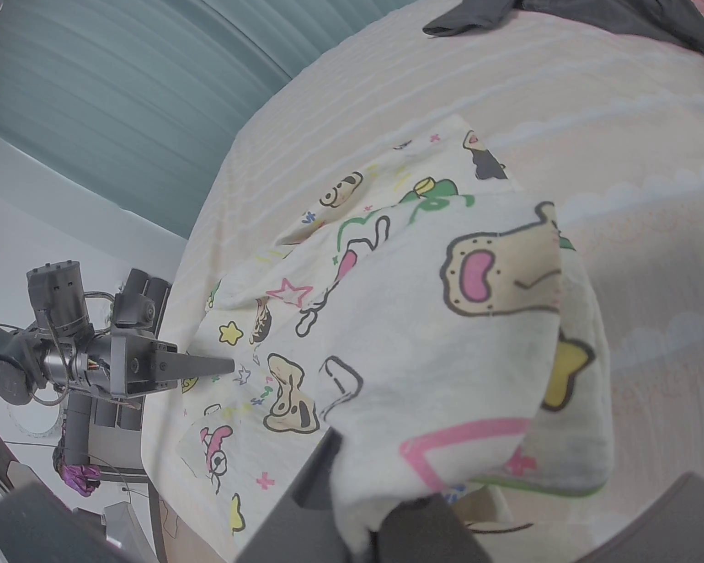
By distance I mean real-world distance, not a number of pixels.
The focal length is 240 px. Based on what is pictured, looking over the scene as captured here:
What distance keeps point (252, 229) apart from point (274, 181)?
9.1cm

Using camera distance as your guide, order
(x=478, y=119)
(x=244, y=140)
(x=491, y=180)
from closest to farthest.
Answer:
(x=491, y=180)
(x=478, y=119)
(x=244, y=140)

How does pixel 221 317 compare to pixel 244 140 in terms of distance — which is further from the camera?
pixel 244 140

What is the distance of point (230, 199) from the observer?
487 millimetres

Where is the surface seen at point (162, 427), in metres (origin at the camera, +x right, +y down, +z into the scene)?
(-0.341, 0.256, 0.305)

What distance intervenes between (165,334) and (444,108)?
0.668 meters

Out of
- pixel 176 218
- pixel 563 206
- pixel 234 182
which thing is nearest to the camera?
pixel 563 206

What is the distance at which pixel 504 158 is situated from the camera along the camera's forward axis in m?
0.134

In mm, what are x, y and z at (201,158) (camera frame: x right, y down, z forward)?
(-1051, -876, 1394)

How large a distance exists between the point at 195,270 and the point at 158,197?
69.97 inches

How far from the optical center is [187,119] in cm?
112.5

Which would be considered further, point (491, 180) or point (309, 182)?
point (309, 182)

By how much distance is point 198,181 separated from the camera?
154.8 cm

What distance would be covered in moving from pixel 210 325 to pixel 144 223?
227.5 cm

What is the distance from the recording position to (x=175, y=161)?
1360 millimetres

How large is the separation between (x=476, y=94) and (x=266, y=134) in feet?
1.911

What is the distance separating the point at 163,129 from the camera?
3.716ft

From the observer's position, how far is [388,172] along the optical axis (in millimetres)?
190

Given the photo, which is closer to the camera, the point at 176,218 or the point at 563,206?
the point at 563,206

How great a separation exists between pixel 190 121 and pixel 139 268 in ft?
4.044

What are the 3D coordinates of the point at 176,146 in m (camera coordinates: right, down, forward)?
(-1.189, -0.938, 1.262)

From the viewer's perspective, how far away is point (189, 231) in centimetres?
193.3

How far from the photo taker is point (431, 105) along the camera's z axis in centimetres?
20.4
